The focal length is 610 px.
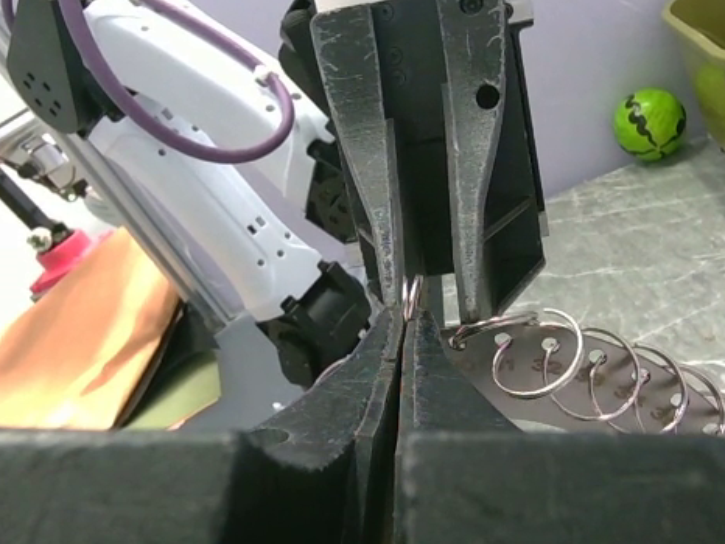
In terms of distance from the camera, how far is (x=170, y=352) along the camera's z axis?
86.5 cm

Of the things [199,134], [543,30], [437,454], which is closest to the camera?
[437,454]

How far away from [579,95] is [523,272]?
0.58m

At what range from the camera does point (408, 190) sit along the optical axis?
0.20 metres

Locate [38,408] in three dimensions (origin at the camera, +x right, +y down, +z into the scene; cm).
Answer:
(-40.5, 17.0, 81.7)

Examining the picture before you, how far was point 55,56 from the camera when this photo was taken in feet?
1.31

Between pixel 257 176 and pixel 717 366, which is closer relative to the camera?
pixel 717 366

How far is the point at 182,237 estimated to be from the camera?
80.8 centimetres

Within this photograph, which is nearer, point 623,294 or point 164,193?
point 164,193

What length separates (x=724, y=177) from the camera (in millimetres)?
601

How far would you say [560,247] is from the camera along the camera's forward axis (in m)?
0.65

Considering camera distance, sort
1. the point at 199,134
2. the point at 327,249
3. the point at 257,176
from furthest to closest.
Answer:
the point at 327,249
the point at 257,176
the point at 199,134

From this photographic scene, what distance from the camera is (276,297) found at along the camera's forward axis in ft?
1.64

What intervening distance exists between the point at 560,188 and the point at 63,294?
78.1 centimetres

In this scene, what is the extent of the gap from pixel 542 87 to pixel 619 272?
26.3cm

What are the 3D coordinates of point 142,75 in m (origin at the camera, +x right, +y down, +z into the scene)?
(-0.138, -0.124, 0.394)

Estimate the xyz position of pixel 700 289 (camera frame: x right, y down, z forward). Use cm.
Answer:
(29.2, 1.6, 50.0)

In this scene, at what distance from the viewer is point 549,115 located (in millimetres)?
723

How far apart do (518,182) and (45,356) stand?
86.7cm

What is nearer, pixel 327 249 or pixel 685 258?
pixel 685 258

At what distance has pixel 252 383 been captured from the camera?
2.381 ft

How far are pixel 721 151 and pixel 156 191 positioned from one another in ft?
1.92

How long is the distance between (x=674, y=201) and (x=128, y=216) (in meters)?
0.64
